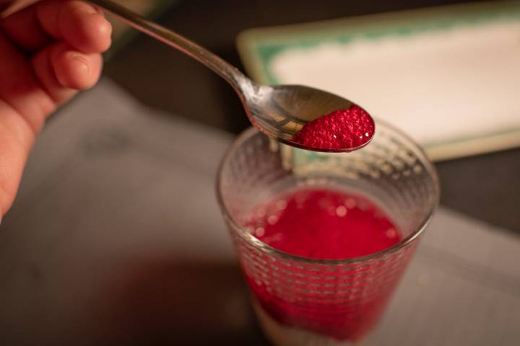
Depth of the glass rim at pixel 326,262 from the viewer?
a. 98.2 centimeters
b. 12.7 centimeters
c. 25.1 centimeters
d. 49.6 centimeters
c
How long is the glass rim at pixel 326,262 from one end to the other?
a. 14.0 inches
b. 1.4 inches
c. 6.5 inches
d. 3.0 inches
d
